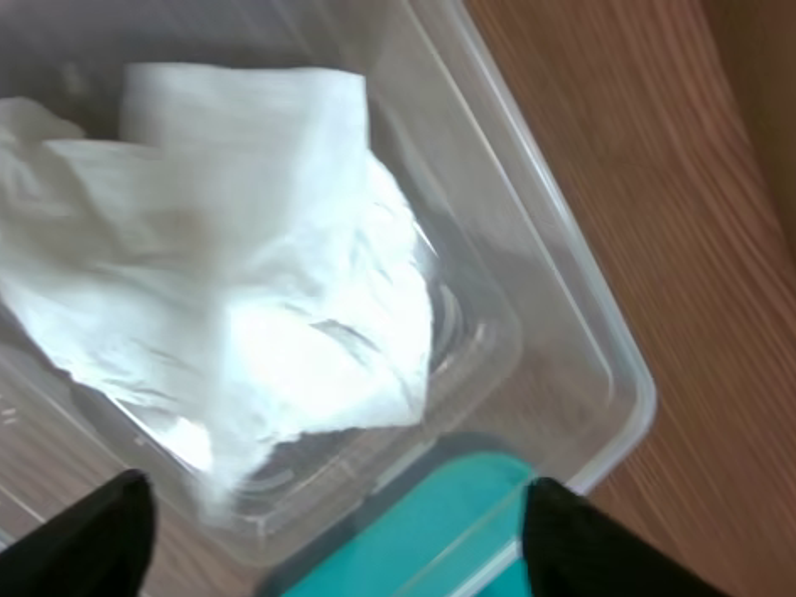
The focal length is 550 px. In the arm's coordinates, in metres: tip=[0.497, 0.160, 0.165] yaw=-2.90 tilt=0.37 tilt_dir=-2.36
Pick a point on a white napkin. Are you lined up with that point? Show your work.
White napkin: pixel (191, 253)
Where the gripper would land: (235, 306)
Error right in the image ≈ -0.016 m
Error up in the image ≈ 0.022 m
Image right, in the arm's axes = (cos(yaw), sin(yaw)) = (cos(-2.90), sin(-2.90)) = (-0.971, -0.239)
Image up, in the arm's axes = (-sin(yaw), cos(yaw)) = (0.239, -0.971)
Move = error right × image right + error up × image up = -0.016 × (-0.971, -0.239) + 0.022 × (0.239, -0.971) = (0.021, -0.018) m
New position = tip + move = (0.497, 0.160) + (0.021, -0.018) = (0.518, 0.142) m
Distance to move = √(0.021² + (-0.018)²) = 0.028 m
Lined up (within 0.02 m)? 0.028 ≥ 0.02, so no
